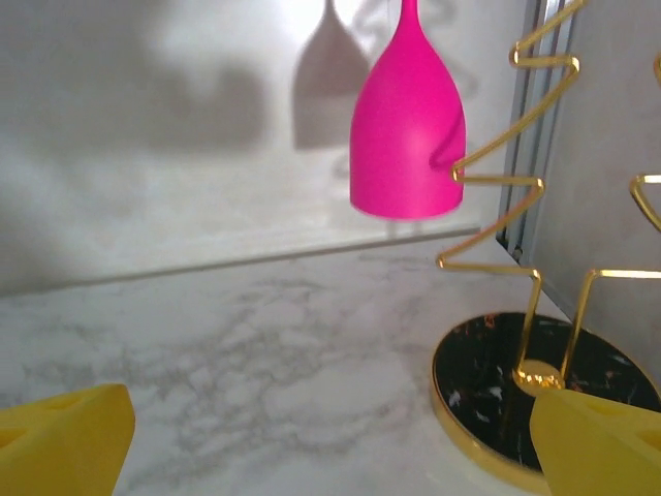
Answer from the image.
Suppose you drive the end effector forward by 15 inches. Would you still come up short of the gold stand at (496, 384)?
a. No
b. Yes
a. No
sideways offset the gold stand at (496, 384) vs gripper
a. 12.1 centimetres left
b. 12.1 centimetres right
b. 12.1 centimetres right
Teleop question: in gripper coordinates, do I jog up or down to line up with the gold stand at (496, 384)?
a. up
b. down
b. down
